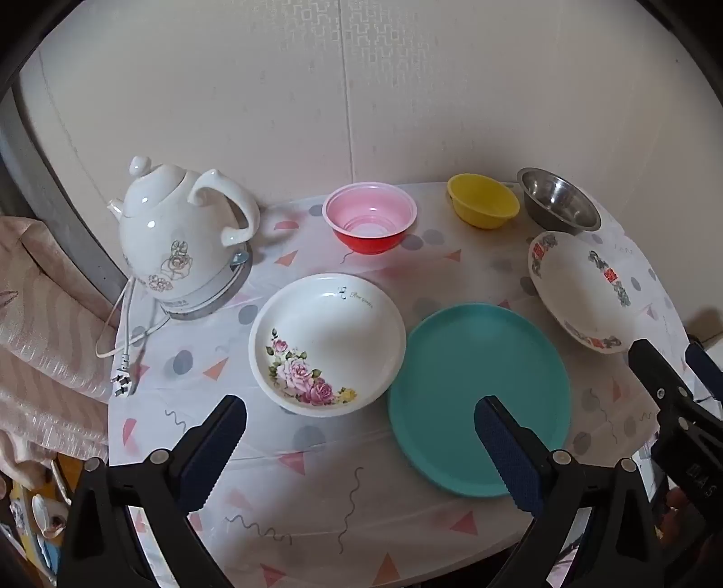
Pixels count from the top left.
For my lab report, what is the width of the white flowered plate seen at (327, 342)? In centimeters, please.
16.1 centimeters
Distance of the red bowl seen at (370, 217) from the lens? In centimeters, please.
40.2 centimeters
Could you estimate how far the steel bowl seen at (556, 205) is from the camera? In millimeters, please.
432 millimeters
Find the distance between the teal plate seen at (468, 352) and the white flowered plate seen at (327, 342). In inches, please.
6.0 inches
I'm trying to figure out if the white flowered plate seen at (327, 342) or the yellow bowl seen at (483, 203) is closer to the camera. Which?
The white flowered plate
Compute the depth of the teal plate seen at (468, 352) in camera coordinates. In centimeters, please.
28.3 centimeters
